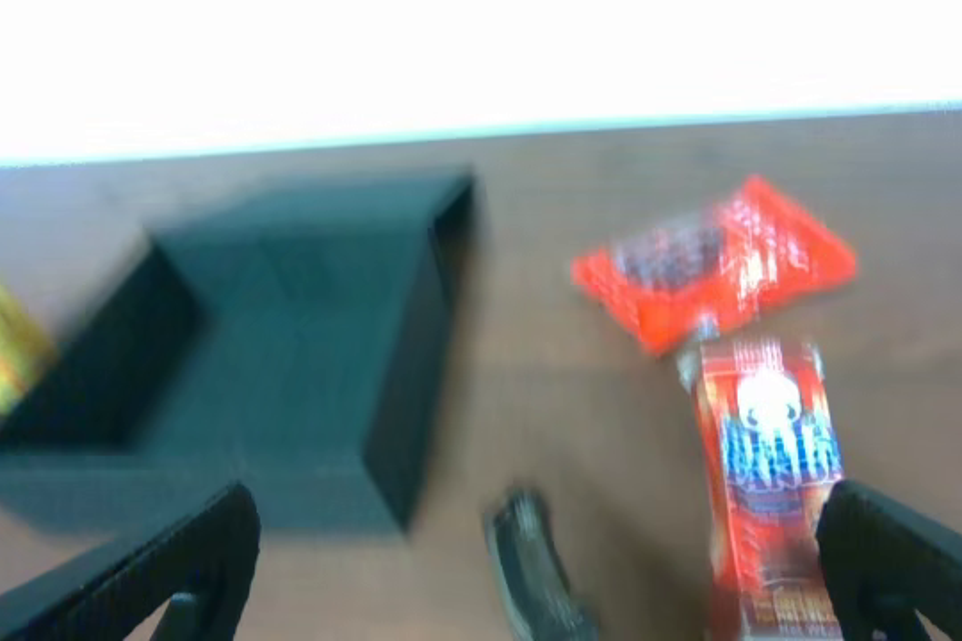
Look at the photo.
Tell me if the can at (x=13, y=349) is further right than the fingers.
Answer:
no
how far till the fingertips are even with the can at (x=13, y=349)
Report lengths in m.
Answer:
approx. 0.252 m
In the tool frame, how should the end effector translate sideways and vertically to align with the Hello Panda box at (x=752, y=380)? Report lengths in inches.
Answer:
4.2 in to the right, 3.0 in down
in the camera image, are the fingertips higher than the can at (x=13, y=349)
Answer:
no
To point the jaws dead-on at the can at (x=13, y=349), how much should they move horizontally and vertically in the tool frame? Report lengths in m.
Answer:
0.338 m to the left, 0.101 m down
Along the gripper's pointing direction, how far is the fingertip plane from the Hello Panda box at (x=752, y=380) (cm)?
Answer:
approx. 17.8 cm
